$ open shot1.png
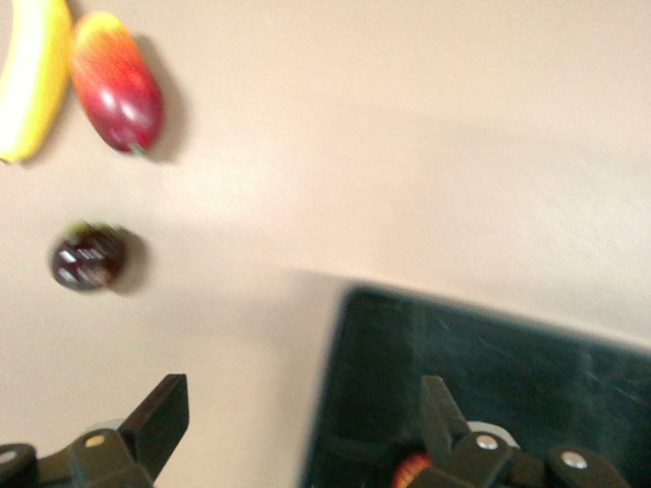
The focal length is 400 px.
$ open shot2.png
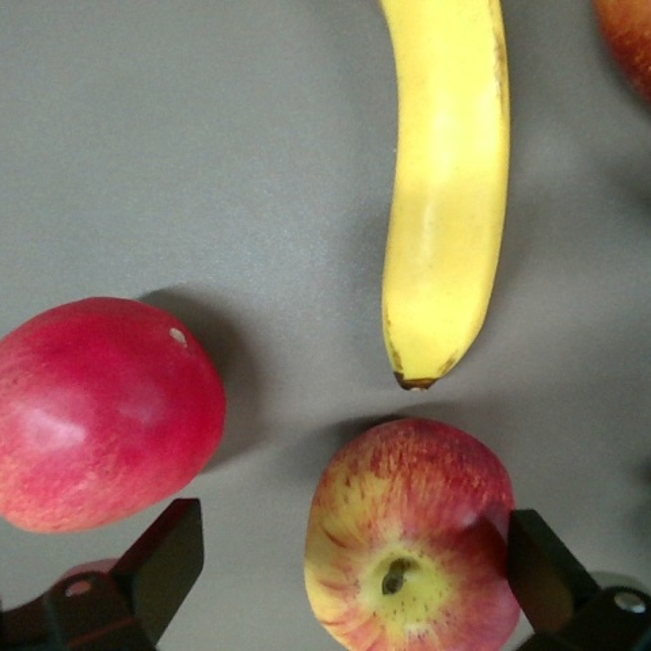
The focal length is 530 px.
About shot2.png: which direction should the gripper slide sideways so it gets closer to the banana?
Right
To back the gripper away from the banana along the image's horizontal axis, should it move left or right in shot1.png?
Right
